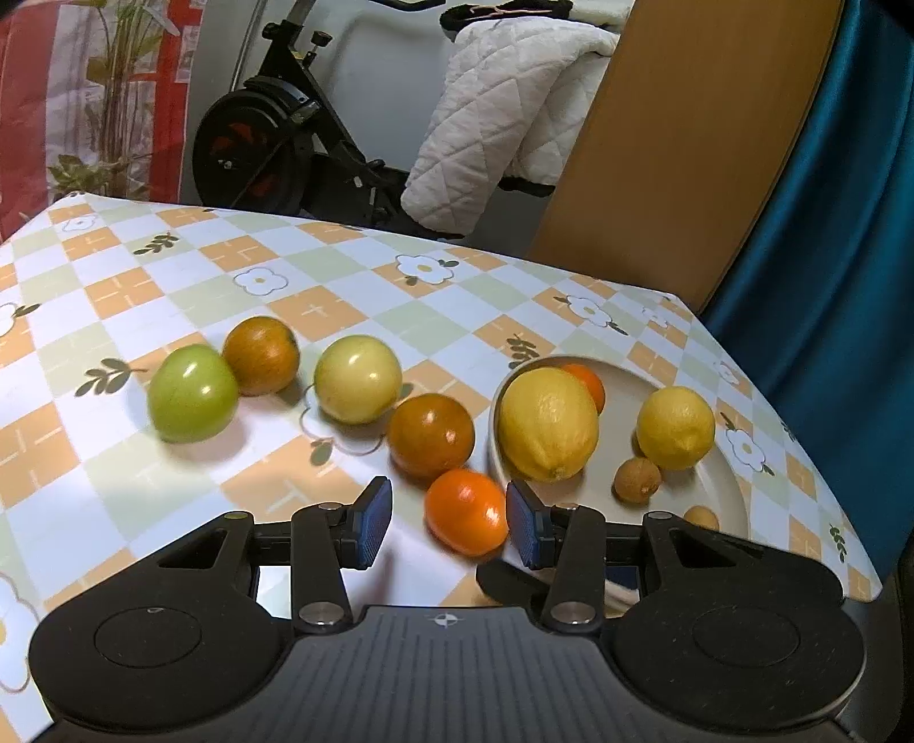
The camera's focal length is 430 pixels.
Q: First claim: the white quilted jacket located at (x=521, y=81) is nearer the camera than the orange located at (x=464, y=506). Second claim: the orange located at (x=464, y=506) is nearer the camera than the white quilted jacket located at (x=521, y=81). Which is false, the second claim or the first claim?
A: the first claim
Q: Would a gripper moving from the orange-brown fruit located at (x=261, y=349) to the orange located at (x=464, y=506) need to go leftward in the frame?
A: no
Q: If a box is put right beside the orange located at (x=464, y=506) on its left-hand side in the picture, is it horizontally closer to the orange-brown fruit located at (x=261, y=349) than the orange located at (x=464, y=506) is?
A: yes
Q: If the photo were flipped upside down, which of the yellow-green round fruit located at (x=357, y=375) or the orange located at (x=464, y=506) would end up nearer the top edge?
A: the orange
